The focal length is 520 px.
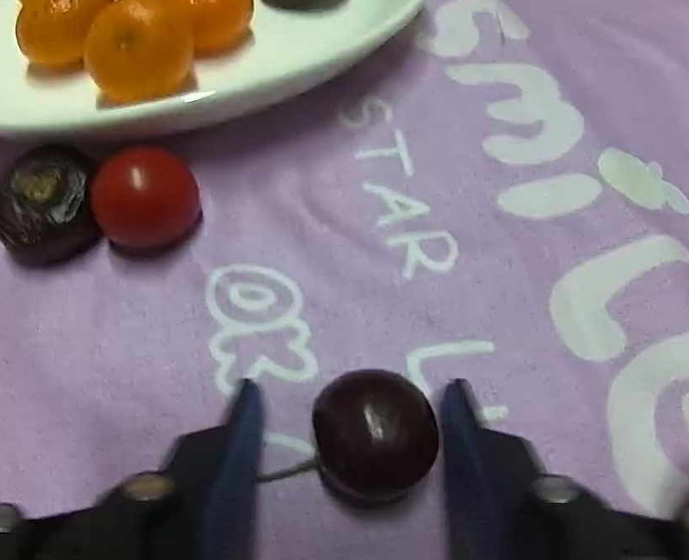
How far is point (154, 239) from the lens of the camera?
0.14m

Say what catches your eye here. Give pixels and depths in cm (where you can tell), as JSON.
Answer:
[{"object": "white oval plate", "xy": [357, 22]}, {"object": "dark wrinkled fruit", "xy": [46, 215], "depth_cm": 13.5}, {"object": "dark cherry", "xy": [374, 444], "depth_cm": 10.4}]

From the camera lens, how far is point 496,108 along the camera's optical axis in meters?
0.19

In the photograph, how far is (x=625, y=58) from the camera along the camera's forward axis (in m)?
0.22

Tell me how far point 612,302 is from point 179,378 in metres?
0.13

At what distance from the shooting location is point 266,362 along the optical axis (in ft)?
0.44

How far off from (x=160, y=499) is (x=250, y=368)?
0.199 feet

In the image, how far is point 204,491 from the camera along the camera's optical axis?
8.0 cm

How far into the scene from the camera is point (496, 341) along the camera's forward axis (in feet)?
0.46

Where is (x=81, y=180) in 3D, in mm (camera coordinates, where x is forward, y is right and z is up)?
(141, -81, 30)

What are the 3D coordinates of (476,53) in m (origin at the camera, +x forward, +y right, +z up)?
(0.211, 0.060, 0.102)

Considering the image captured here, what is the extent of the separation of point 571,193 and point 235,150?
0.12 m

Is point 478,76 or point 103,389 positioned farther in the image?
point 478,76

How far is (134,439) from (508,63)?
0.682 feet

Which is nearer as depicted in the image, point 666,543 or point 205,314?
point 666,543

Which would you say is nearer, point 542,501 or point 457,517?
point 542,501

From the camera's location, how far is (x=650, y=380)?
132mm

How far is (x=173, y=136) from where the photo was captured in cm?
17.4
